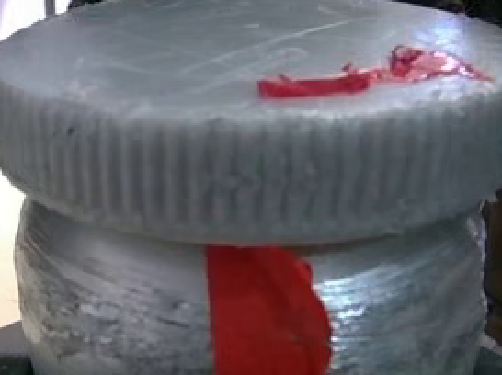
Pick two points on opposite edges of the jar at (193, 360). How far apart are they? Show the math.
Actual span ≈ 4.1 cm
Opposite edges: (34, 360), (473, 360)
Apparent span = 473 − 34 = 439 px
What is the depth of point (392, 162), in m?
0.054
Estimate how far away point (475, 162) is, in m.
0.057
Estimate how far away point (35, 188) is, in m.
0.060
